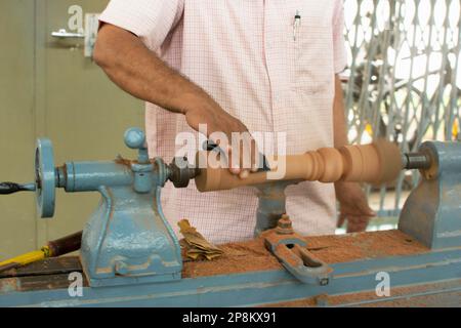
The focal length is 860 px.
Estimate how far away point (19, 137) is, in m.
2.631
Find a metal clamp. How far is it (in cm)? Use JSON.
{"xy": [296, 254], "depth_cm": 138.3}
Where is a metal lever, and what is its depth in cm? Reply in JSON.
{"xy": [67, 35], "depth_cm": 258.9}
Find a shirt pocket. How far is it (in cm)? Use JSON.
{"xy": [312, 55], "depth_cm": 175.1}
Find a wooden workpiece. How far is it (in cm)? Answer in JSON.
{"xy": [312, 167], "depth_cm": 143.3}
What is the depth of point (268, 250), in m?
1.432
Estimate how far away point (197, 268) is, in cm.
135.8
